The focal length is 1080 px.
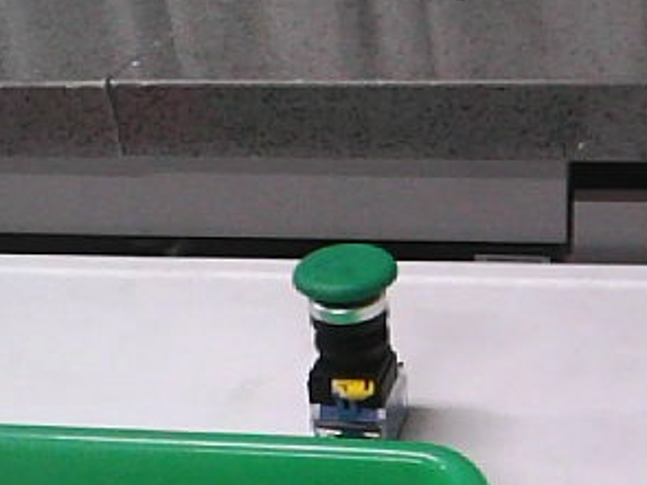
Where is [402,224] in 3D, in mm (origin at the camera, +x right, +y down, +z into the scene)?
(41, -9, 564)

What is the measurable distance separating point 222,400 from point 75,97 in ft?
0.598

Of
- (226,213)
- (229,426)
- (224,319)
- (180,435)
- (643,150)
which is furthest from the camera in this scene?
(226,213)

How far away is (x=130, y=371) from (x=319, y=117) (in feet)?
0.489

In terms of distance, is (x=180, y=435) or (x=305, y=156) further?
(x=305, y=156)

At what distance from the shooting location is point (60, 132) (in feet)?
1.860

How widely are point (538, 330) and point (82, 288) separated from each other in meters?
0.238

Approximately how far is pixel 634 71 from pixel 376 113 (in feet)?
0.404

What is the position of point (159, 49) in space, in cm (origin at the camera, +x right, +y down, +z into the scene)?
(-8.6, -10.2, 59.9)

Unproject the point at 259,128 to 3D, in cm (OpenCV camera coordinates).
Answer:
(-3.0, -5.5, 53.9)

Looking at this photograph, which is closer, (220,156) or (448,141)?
(448,141)

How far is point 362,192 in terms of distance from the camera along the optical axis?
1.833 ft

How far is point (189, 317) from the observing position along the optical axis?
1.753 feet

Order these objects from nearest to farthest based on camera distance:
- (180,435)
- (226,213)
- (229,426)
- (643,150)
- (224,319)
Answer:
(180,435), (229,426), (643,150), (224,319), (226,213)

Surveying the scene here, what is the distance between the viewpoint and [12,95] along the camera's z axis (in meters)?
0.564

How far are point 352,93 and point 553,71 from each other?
0.096 meters

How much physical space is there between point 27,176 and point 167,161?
83 millimetres

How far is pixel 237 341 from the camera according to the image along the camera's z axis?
508mm

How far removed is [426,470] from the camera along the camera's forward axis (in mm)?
366

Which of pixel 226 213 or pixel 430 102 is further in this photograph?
pixel 226 213

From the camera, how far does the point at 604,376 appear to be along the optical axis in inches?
17.53

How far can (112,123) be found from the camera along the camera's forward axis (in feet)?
1.829

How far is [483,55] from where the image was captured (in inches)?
21.27
